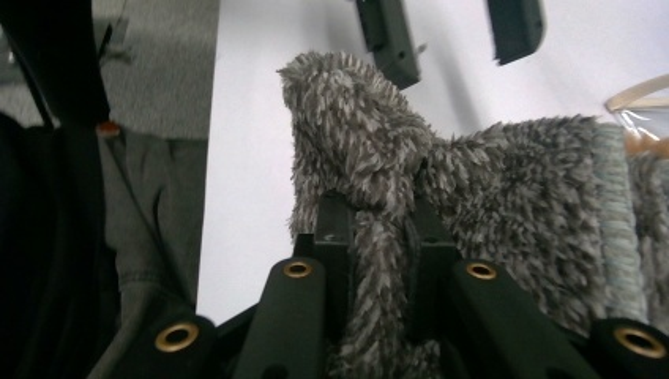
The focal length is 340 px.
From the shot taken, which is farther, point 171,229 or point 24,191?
point 171,229

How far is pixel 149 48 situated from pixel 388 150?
4.461 ft

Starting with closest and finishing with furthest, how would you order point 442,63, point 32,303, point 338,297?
point 338,297 < point 32,303 < point 442,63

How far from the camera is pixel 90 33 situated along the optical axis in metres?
0.348

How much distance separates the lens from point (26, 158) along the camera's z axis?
25.2 cm

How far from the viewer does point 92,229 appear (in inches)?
10.26

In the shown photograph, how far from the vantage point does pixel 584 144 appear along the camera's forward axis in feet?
0.285

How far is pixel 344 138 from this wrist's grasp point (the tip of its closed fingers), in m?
0.031

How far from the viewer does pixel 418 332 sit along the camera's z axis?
0.253 feet

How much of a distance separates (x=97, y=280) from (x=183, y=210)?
0.275ft

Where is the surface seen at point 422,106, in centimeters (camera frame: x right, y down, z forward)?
(6.3, -5.9, 24.5)

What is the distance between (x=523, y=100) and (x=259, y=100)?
0.199m

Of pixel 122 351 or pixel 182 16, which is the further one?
pixel 182 16

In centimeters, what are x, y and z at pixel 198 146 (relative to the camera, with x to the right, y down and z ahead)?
(-14.6, -4.6, 36.6)

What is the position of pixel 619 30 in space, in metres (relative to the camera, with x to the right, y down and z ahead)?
(0.278, -0.154, 0.332)

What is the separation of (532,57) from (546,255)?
0.898ft

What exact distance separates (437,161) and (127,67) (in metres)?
1.311

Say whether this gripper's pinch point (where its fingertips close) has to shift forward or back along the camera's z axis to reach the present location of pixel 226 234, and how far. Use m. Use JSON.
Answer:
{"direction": "forward", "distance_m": 0.067}

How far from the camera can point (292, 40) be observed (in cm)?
26.4

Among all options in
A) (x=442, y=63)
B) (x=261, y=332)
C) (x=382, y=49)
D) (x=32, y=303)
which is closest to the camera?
(x=261, y=332)

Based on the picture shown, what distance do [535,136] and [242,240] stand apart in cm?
14.0

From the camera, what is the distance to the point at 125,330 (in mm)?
238

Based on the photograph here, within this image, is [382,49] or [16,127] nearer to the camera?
[382,49]

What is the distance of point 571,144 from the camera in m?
0.088

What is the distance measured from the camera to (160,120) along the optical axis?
3.373 ft

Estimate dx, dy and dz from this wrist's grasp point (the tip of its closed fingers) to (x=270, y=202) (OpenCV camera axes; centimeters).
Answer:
(-4.4, 0.1, 7.9)

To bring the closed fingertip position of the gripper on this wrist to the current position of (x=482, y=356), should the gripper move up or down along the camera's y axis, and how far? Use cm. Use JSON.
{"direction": "down", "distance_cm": 2.0}
